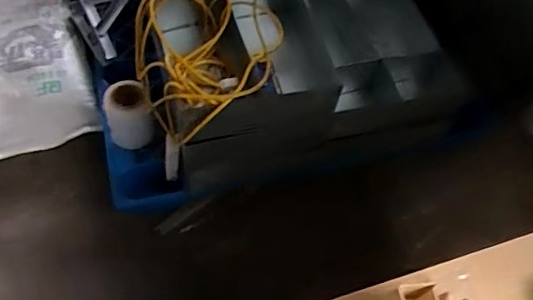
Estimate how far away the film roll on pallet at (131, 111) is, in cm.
139.7
